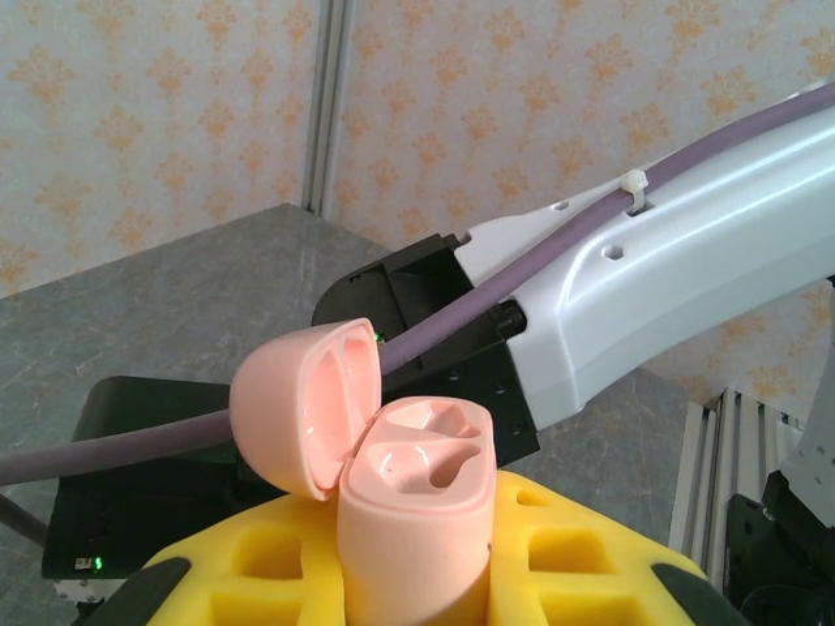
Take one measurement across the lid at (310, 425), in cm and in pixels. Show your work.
Actual size ≈ 2.2 cm
Edge pixels: (295, 333), (322, 498)
Size in the image = √((322 − 295)² + (498 − 333)²) = 167 px
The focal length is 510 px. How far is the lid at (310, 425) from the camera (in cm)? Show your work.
Distance from the camera = focal length × actual size ÷ size in the image = 510 × 2.2 ÷ 167 = 6.7 cm
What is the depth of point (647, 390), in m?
0.663
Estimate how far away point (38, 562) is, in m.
0.346
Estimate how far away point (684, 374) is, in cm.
73.2
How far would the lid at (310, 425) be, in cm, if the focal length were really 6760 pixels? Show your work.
Distance from the camera = focal length × actual size ÷ size in the image = 6760 × 2.2 ÷ 167 = 89.1 cm
